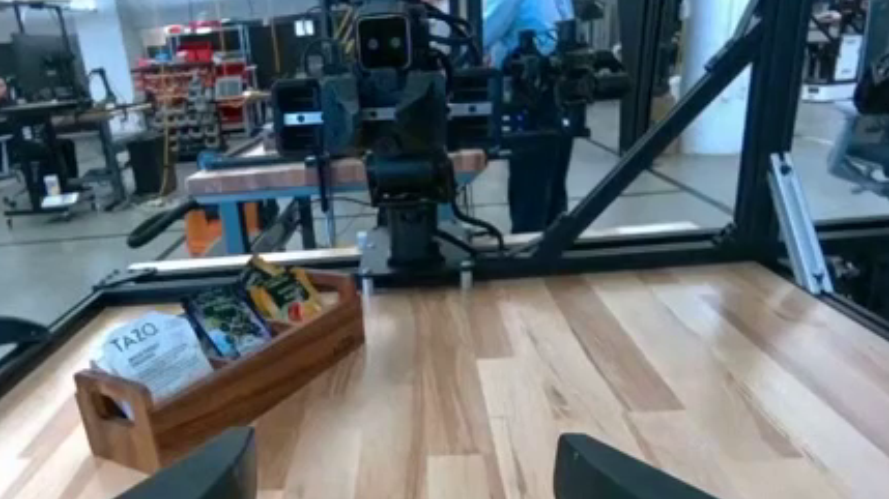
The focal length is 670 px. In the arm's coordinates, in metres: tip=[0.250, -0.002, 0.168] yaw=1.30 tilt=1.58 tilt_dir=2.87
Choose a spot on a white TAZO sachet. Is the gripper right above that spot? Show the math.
White TAZO sachet: at (150, 353)
Spot straight below the gripper: below the image
Error right in the image ~ -0.161 m
Error up in the image ~ 0.332 m
Image right, in the arm's axes = (cos(yaw), sin(yaw)) = (cos(1.30), sin(1.30)) = (0.267, 0.964)
Image up, in the arm's axes = (-sin(yaw), cos(yaw)) = (-0.964, 0.267)
Move = error right * image right + error up * image up = -0.161 * (0.267, 0.964) + 0.332 * (-0.964, 0.267) = (-0.363, -0.067) m
Target = tip + move = (0.250, -0.002) + (-0.363, -0.067) = (-0.113, -0.069) m
Length of the move = sqrt((-0.363)**2 + (-0.067)**2) = 0.369 m
Lined up (within 0.02 m)? 0.369 >= 0.02, so no
